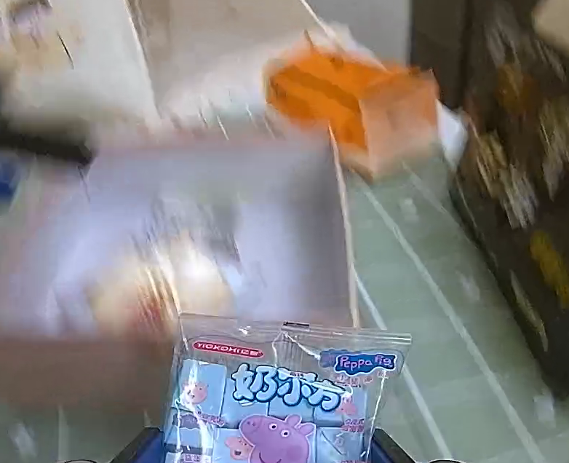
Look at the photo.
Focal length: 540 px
[INFO] less depth (the point at (x=447, y=59) vs the point at (x=4, y=274)): The point at (x=4, y=274)
[INFO] farthest of the point at (x=7, y=347) and the point at (x=126, y=199): The point at (x=126, y=199)
[INFO] est. distance the point at (x=447, y=59) to the point at (x=7, y=347): 1.864 metres
[INFO] how much farther the point at (x=557, y=9) is than the point at (x=365, y=236): 0.678 metres
[INFO] the point at (x=374, y=36) z distance from camera: 2.055 metres
